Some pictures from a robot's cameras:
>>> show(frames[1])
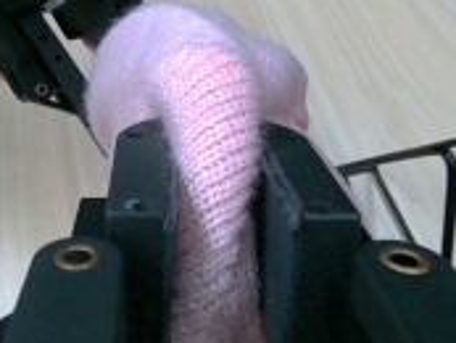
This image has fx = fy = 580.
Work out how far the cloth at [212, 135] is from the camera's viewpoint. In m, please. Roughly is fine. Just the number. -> 0.09
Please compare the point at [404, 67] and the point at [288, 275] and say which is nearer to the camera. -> point at [288, 275]
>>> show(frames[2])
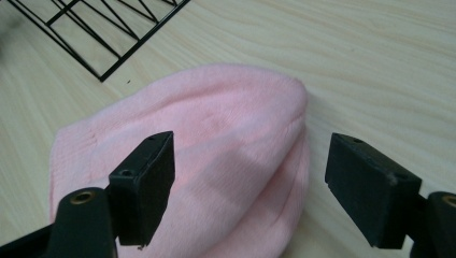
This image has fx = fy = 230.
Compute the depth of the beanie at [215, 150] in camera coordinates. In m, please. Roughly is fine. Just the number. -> 0.15
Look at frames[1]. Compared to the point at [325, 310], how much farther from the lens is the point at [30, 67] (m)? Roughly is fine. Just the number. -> 0.14
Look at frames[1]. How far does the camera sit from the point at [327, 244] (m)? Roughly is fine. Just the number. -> 0.08
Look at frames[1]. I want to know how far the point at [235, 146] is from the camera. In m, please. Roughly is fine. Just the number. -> 0.09
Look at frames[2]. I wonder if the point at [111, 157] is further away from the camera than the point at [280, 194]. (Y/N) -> Y
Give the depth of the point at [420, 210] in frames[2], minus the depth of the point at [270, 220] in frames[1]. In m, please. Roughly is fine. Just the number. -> -0.02
